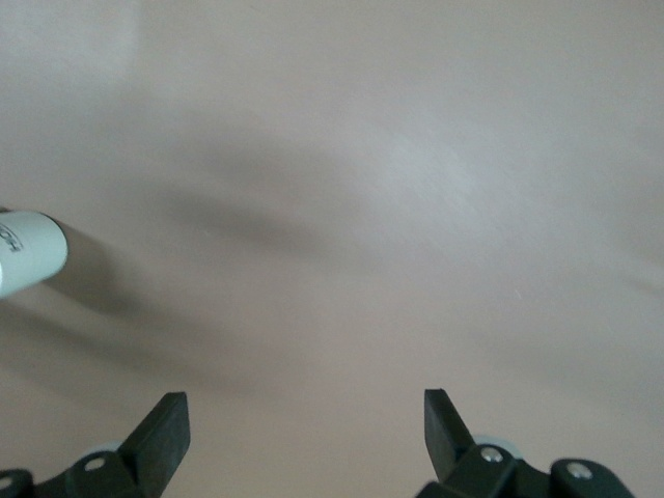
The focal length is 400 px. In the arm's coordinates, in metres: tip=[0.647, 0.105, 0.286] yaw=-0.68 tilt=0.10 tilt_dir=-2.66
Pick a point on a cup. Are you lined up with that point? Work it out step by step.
Cup: at (33, 243)
Going straight down, the gripper lands at: (332, 251)
Offset right in the picture ≈ -0.298 m
Offset up in the picture ≈ 0.020 m
Picture right, in the arm's axes = (cos(yaw), sin(yaw)) = (cos(-0.68), sin(-0.68)) = (0.778, -0.629)
Picture up, in the arm's axes = (-sin(yaw), cos(yaw)) = (0.629, 0.778)
Move = offset right × picture right + offset up × picture up = -0.298 × (0.778, -0.629) + 0.020 × (0.629, 0.778) = (-0.219, 0.203) m
Target = tip + move = (0.647, 0.105) + (-0.219, 0.203) = (0.428, 0.308) m
Distance to move = √((-0.219)² + 0.203²) = 0.299 m
Lined up (within 0.02 m)? 0.299 ≥ 0.02, so no
